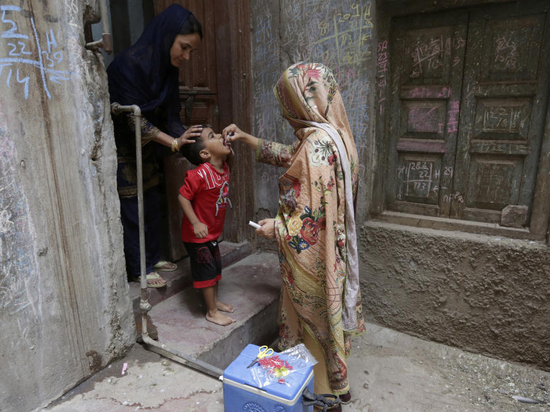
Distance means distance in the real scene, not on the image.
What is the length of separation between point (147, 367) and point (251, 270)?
1445 millimetres

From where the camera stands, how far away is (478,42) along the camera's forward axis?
253 cm

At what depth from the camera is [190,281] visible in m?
3.01

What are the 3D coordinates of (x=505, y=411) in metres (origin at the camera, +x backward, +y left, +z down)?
(-2.39, -1.47, 1.31)

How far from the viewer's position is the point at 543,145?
7.95ft

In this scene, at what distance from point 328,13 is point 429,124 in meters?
1.14

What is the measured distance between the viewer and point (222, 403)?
181cm

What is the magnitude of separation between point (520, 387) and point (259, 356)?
2069 millimetres

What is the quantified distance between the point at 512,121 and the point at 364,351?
202cm

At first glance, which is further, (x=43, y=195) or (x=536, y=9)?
(x=536, y=9)

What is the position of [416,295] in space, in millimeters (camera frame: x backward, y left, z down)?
(-2958, -1113, 705)

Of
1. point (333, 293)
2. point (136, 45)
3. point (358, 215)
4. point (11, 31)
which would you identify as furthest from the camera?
point (358, 215)

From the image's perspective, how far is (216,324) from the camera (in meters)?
2.56

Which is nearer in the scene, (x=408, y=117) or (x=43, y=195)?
(x=43, y=195)

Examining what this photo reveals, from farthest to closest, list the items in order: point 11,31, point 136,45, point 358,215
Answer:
1. point 358,215
2. point 136,45
3. point 11,31

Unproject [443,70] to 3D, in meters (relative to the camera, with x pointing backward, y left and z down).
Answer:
(-2.66, -1.20, -0.96)

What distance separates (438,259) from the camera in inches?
110

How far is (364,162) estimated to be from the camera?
2.95m

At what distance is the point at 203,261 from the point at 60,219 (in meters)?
0.91

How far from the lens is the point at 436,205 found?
2.89 meters

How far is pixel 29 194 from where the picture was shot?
1659 mm

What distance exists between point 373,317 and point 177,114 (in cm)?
227

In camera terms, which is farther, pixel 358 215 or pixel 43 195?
pixel 358 215
